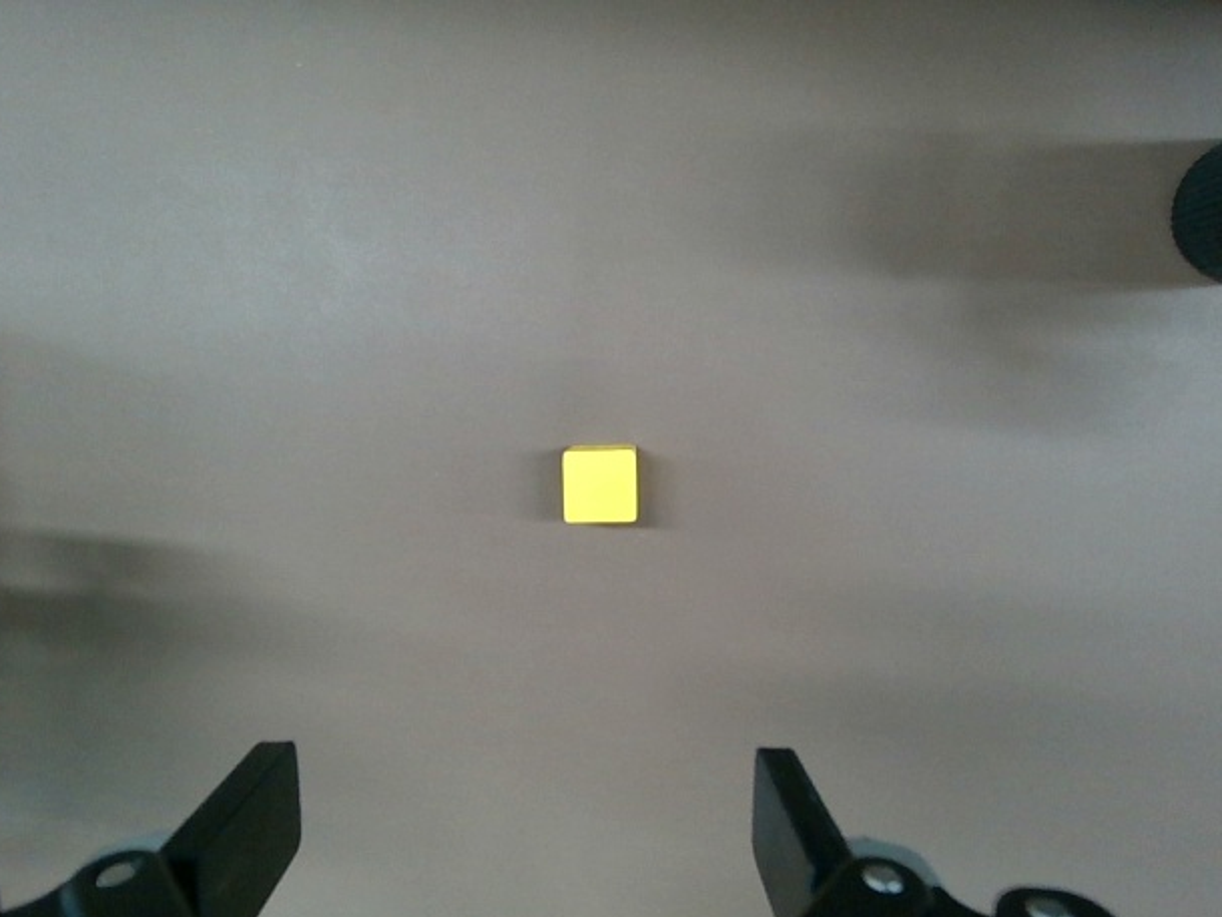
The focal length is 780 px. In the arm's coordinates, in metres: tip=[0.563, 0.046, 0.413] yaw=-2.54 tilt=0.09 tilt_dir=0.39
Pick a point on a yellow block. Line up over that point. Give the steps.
Yellow block: pixel (600, 472)
Going straight down, the gripper lands at: (609, 518)
Gap right in the image ≈ -0.007 m
Gap up in the image ≈ 0.031 m
Image right, in the arm's axes = (cos(yaw), sin(yaw)) = (cos(-2.54), sin(-2.54)) = (-0.824, -0.566)
Image up, in the arm's axes = (-sin(yaw), cos(yaw)) = (0.566, -0.824)
Move = gap right * image right + gap up * image up = -0.007 * (-0.824, -0.566) + 0.031 * (0.566, -0.824) = (0.023, -0.022) m
Goal = tip + move = (0.563, 0.046) + (0.023, -0.022) = (0.586, 0.024) m
Length of the move = sqrt(0.023^2 + (-0.022)^2) = 0.032 m
Already lined up (within 0.02 m)? 0.032 >= 0.02, so no
